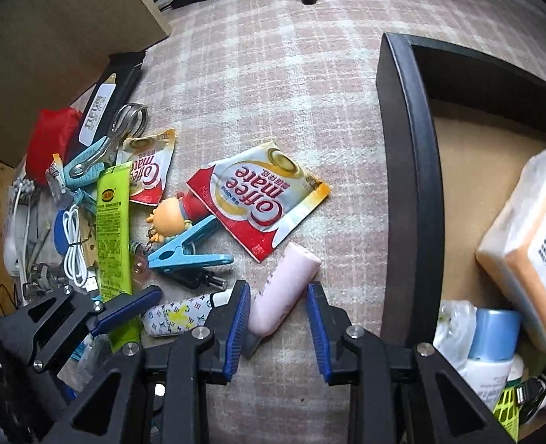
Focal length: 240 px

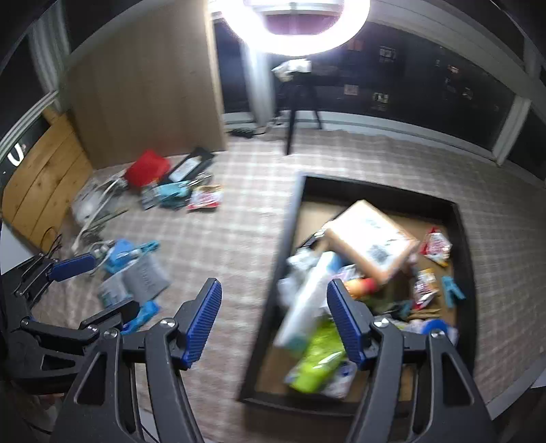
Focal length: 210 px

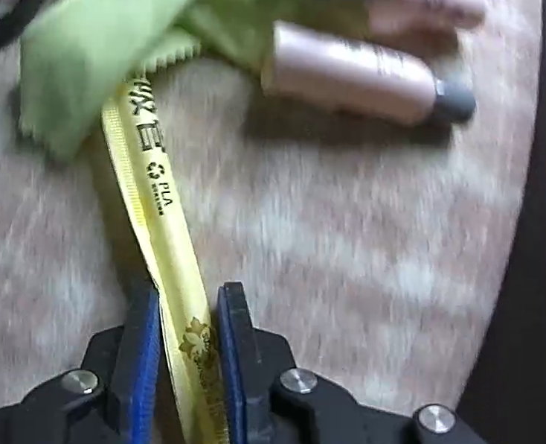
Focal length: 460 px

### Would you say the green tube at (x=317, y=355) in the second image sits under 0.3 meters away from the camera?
Yes

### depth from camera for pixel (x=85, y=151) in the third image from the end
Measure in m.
0.167

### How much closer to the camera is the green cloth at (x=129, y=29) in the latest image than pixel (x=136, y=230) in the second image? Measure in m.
0.254

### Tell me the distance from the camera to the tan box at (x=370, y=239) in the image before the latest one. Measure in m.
0.262

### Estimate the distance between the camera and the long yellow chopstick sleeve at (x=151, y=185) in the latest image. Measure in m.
0.119

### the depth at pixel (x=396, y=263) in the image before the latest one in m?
0.235

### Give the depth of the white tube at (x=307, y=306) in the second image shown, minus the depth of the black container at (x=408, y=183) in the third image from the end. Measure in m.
0.146

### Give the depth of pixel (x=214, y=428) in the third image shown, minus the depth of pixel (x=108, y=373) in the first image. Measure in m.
0.059

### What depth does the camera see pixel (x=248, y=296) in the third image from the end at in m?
0.116

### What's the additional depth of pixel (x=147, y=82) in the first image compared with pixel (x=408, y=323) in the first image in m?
0.098

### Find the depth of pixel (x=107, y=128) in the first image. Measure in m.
0.170

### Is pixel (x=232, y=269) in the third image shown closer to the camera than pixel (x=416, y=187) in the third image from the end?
No

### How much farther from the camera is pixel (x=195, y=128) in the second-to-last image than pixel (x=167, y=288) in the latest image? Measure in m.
0.333

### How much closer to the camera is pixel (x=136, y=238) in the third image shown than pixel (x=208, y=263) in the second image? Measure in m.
0.208

